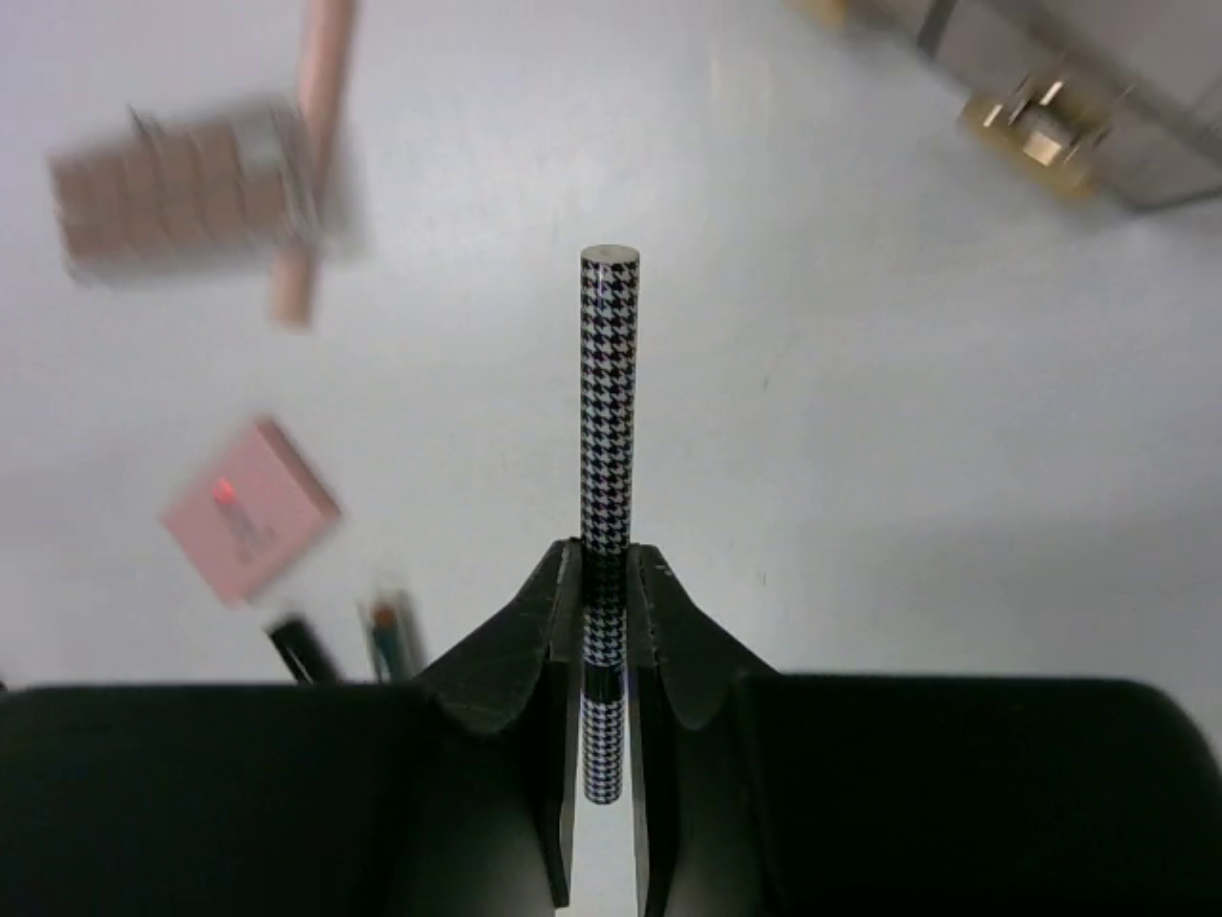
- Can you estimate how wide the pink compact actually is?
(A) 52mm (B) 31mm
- (A) 52mm
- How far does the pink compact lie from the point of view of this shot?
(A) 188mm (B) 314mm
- (B) 314mm
